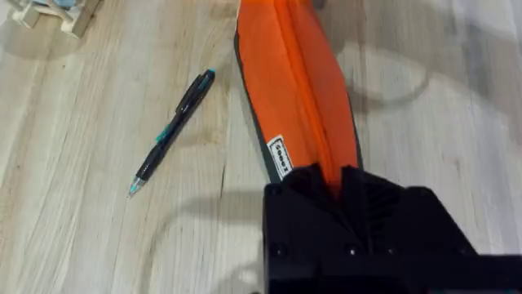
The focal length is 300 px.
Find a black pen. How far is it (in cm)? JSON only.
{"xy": [173, 131], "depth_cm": 29.4}
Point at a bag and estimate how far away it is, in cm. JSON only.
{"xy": [294, 74], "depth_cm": 19.5}
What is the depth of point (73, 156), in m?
0.302
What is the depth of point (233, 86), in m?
0.306
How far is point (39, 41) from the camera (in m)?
0.347
